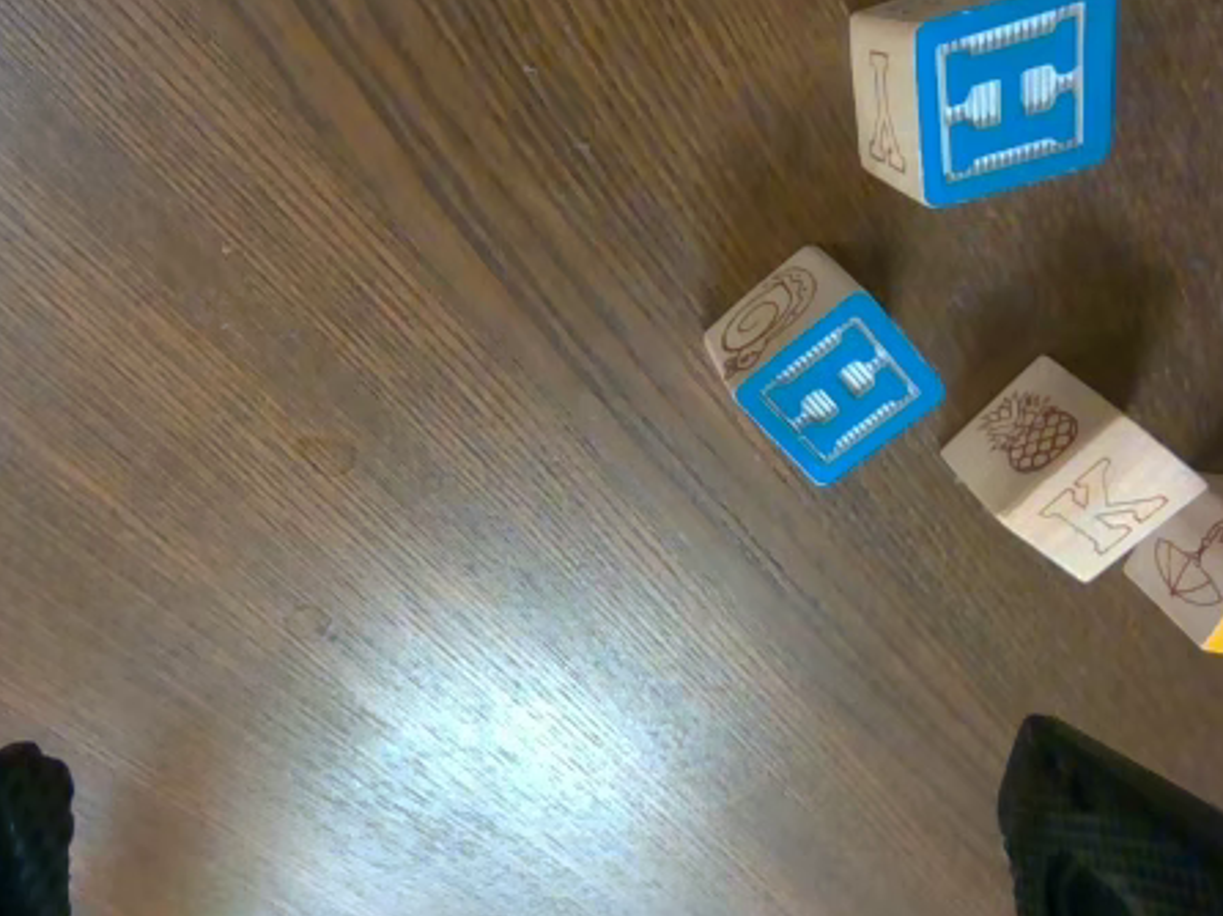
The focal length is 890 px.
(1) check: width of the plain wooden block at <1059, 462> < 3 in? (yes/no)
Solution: yes
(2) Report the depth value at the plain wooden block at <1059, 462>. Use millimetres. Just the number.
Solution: 175
